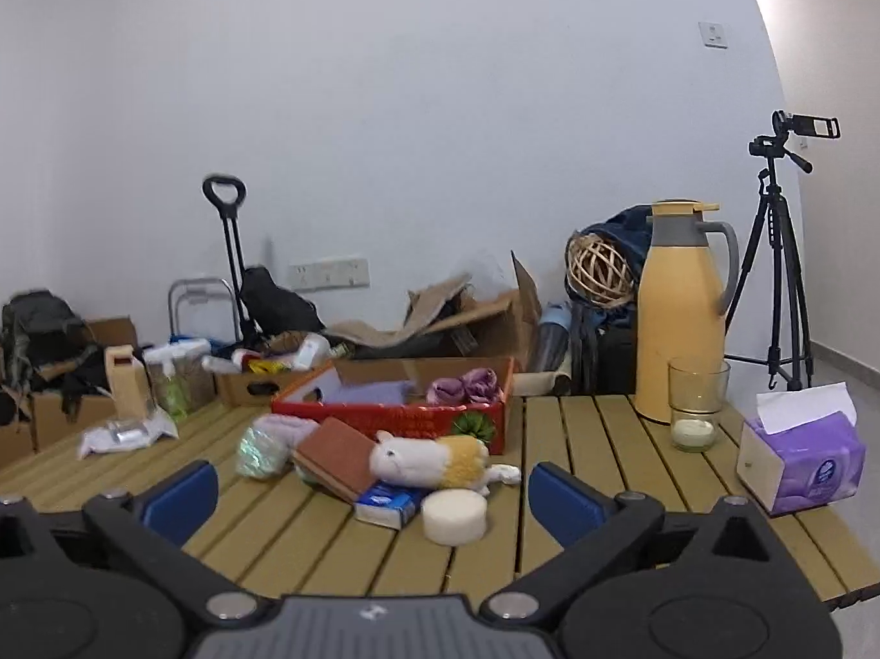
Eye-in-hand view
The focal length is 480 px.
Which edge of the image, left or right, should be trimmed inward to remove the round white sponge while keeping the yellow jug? left
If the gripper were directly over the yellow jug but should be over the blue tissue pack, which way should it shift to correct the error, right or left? left
